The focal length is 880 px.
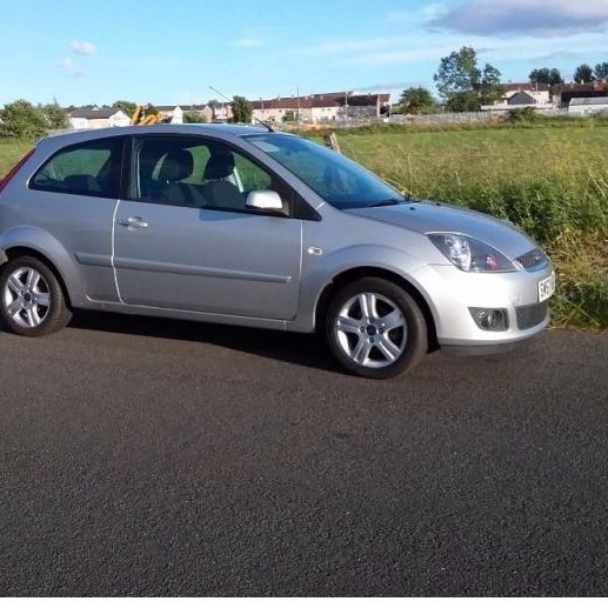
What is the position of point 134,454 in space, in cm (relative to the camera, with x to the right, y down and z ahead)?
(-86, 76, 446)

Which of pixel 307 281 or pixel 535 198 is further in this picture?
pixel 535 198

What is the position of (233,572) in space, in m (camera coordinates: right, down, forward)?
(-0.26, 0.99, 3.31)

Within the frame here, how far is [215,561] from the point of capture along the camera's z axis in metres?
3.39

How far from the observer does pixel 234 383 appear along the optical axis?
562cm

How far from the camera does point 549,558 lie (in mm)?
3429

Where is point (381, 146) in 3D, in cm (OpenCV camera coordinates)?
(111, -225, 1255)

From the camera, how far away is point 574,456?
14.6ft

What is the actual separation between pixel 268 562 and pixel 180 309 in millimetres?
3128

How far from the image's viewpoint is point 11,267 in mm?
6798

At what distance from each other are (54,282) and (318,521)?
12.1 feet

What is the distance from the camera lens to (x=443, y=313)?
548 centimetres

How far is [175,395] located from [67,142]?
8.38ft

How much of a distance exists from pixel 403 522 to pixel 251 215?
284 centimetres

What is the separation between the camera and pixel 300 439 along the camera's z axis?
468 centimetres

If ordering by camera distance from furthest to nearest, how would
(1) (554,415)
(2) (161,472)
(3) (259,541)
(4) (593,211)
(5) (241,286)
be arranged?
(4) (593,211), (5) (241,286), (1) (554,415), (2) (161,472), (3) (259,541)

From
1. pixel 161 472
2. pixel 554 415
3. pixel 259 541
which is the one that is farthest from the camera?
pixel 554 415

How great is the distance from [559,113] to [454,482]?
121 feet

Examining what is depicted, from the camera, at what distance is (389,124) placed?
3906cm

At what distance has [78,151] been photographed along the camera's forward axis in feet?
22.1

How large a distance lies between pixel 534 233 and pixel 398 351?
3924mm

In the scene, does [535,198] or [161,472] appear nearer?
[161,472]

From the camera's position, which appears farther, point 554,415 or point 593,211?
point 593,211
